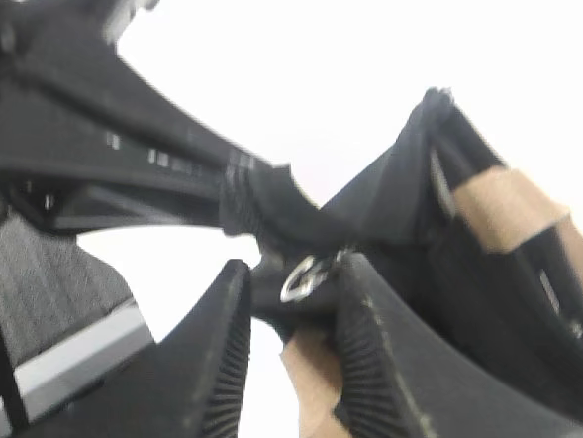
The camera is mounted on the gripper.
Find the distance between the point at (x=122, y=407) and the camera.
Roughly 2.5 inches.
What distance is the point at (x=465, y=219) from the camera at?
Roughly 7.3 inches.
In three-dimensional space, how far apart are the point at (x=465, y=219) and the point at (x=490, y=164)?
Roughly 1.0 inches.
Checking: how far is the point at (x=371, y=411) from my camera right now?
Roughly 3.4 inches.
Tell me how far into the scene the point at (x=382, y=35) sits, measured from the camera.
Roughly 14.5 inches.
